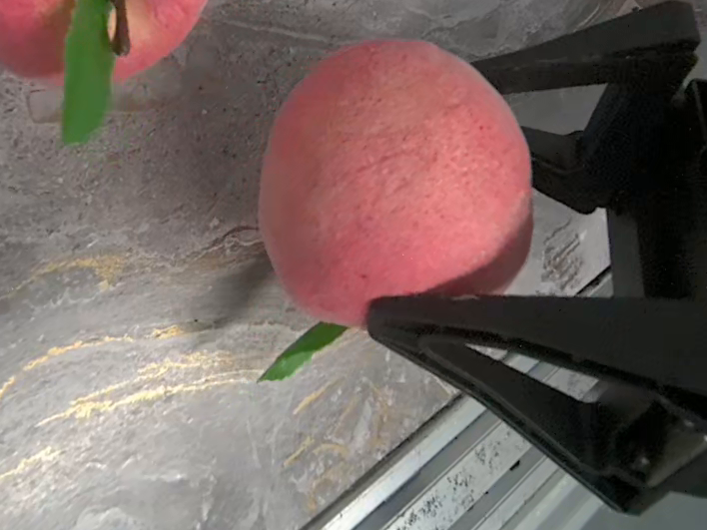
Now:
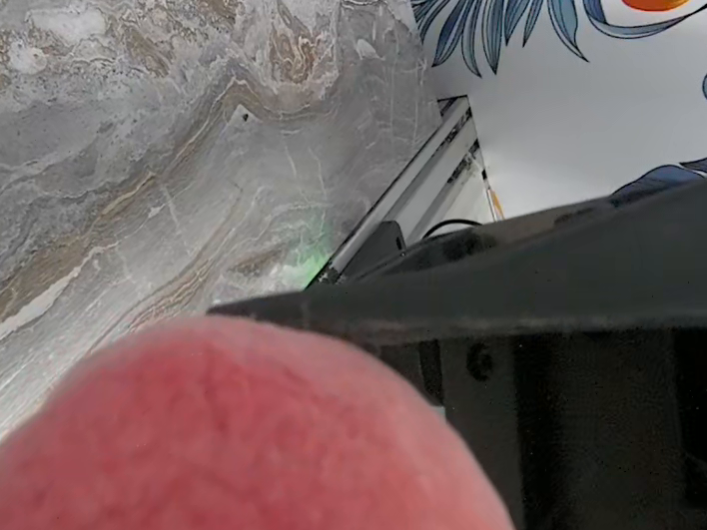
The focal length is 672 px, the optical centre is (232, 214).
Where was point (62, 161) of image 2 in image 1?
[471, 18]
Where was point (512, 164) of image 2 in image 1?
out of view
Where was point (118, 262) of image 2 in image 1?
hidden
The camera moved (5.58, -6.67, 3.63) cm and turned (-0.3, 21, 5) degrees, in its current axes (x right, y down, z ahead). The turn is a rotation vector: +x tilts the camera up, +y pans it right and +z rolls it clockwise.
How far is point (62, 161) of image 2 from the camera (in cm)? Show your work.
Match in image 1: (471, 18)
Lens distortion: small, but non-square pixels can throw off triangulation
Depth by eye ~ 28.0 cm
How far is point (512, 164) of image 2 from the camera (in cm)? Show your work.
Match in image 1: out of view, so can't triangulate
Depth by eye ~ 63.1 cm
